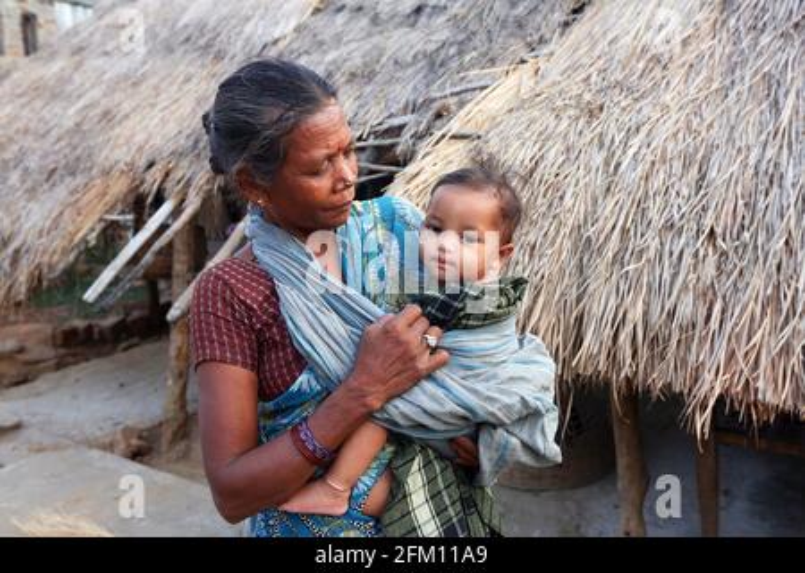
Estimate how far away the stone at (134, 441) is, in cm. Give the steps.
Endpoints: (112, 443), (150, 443)
Real size: about 25.4 cm
Apparent size = 150 - 112 = 38 px
Focal length: about 740 px
Depth = focal length * real size / apparent size = 740 * 25.4 / 38 = 494.6 cm
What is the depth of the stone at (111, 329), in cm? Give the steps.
Endpoints: (98, 329), (126, 329)
Real size: about 27.5 cm
Apparent size = 126 - 98 = 28 px
Depth = focal length * real size / apparent size = 740 * 27.5 / 28 = 726.8 cm
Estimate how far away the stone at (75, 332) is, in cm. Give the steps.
Endpoints: (53, 338), (92, 329)
Real size: about 37.9 cm
Apparent size = sqrt((92 - 53)^2 + (338 - 329)^2) = 40 px
Depth = focal length * real size / apparent size = 740 * 37.9 / 40 = 701.1 cm
